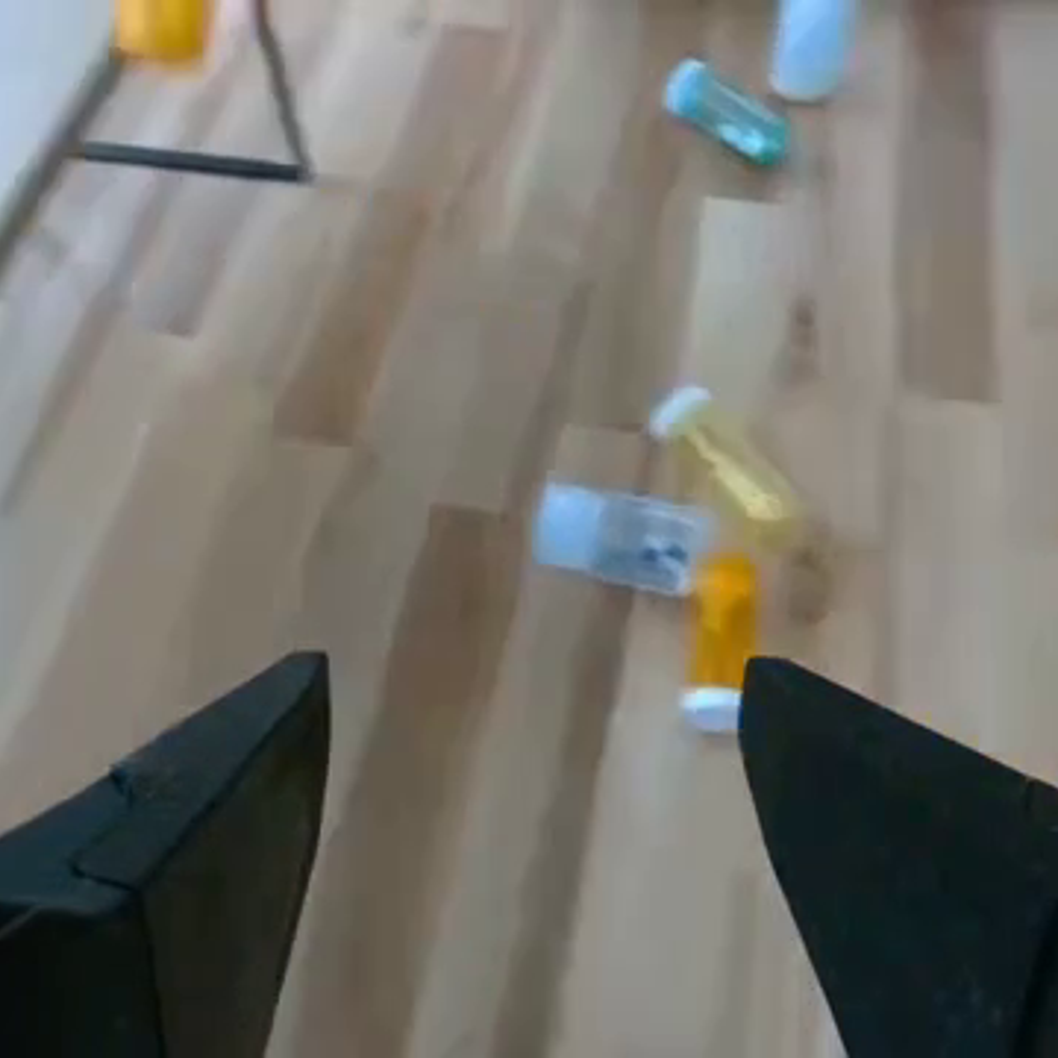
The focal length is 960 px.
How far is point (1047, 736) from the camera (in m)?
0.33
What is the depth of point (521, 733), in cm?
35.0
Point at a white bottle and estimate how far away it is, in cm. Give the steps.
Pixel: (803, 63)
Opposite edges: (774, 45), (847, 53)
Apparent size = sqrt((847 - 774)^2 + (53 - 45)^2) = 73 px
Physical size ≈ 3.6 cm
Distance = focal length * physical size / apparent size = 960 * 3.6 / 73 = 47.3 cm
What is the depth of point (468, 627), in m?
0.37
